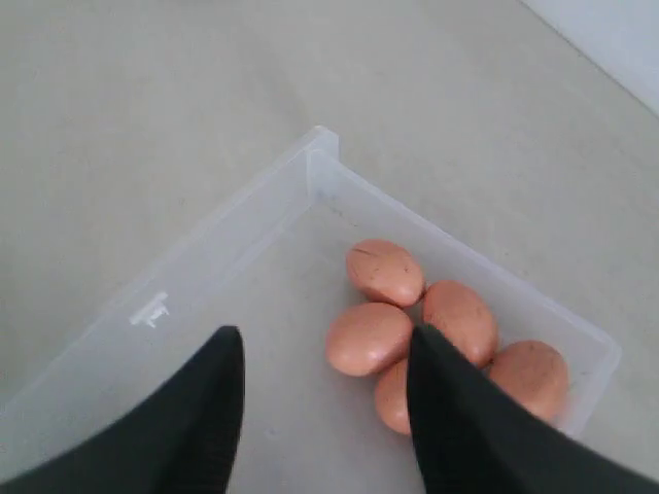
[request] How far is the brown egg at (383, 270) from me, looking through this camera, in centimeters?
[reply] approx. 34 centimeters
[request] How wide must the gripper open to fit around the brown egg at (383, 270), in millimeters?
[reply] approx. 55 millimeters
